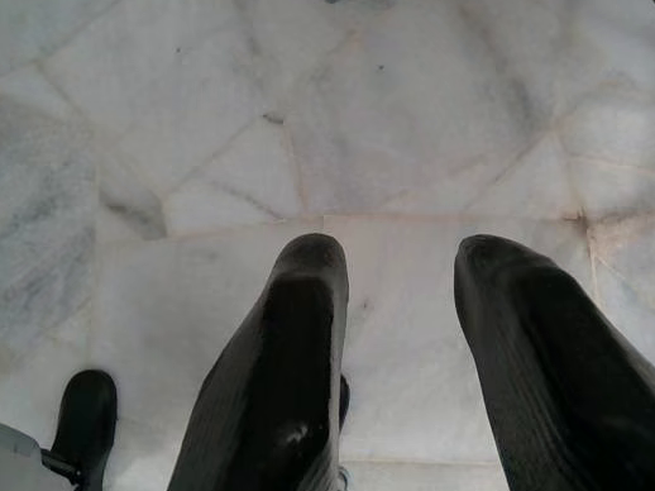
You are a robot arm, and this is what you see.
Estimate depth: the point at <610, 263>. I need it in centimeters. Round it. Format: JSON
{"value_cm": 69}

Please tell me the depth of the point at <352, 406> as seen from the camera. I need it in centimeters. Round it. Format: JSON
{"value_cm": 67}

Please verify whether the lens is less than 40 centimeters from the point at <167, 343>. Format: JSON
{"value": false}

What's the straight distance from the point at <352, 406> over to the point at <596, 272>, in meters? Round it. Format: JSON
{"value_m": 0.38}

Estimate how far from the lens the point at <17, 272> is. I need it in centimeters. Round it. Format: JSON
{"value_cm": 73}

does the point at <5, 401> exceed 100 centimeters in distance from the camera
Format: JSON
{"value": false}

